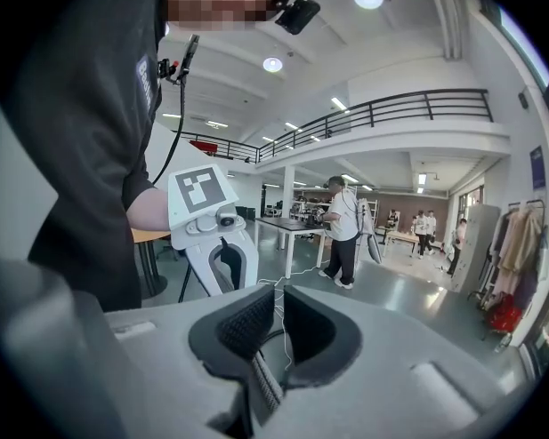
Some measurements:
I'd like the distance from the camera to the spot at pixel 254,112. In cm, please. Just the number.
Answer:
603.9
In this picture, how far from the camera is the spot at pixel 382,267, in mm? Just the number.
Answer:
2299
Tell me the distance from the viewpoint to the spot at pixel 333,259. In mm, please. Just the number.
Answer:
1941
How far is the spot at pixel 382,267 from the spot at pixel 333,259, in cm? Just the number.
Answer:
149.0
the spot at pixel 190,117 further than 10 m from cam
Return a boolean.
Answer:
False
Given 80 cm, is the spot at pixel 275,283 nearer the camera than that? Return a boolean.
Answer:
False
